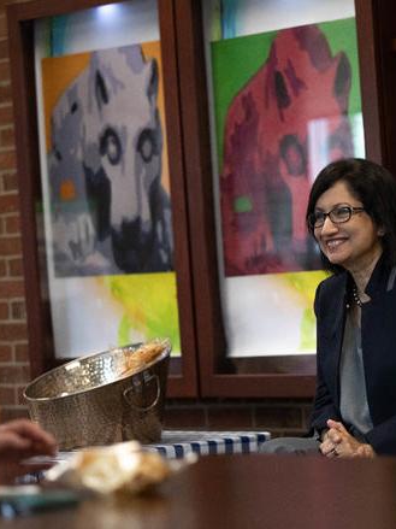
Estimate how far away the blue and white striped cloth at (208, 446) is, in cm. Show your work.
Opposite edges: (145, 445), (261, 445)
Physical size ≈ 35.7 cm
Size in pixels = 261 - 145 = 116 px
Focal length ≈ 1280 px
Distance = focal length * physical size / size in pixels = 1280 * 35.7 / 116 = 393.9 cm
